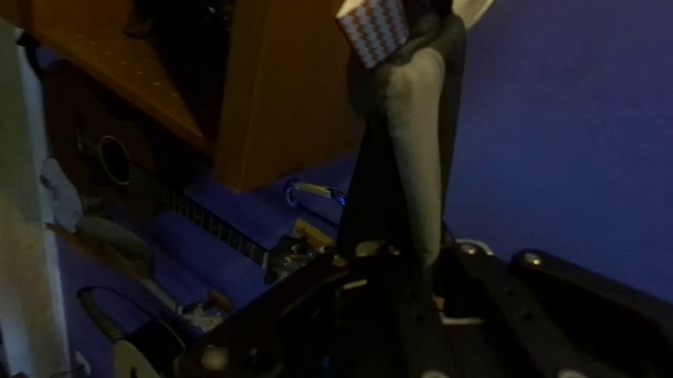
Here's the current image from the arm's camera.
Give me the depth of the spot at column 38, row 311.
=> 2.084 m
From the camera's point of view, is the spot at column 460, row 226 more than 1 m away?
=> nope
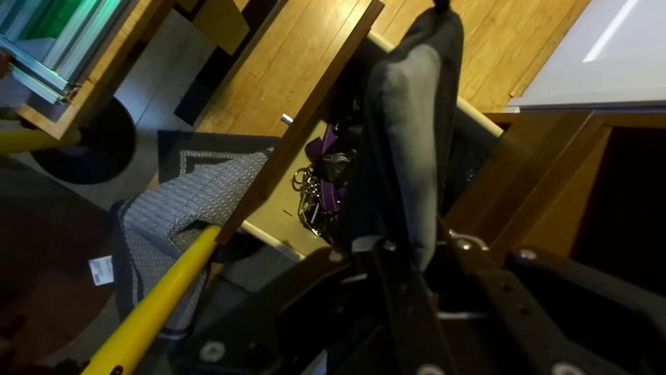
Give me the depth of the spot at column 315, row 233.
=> 0.648 m
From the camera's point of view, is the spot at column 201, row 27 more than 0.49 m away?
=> yep
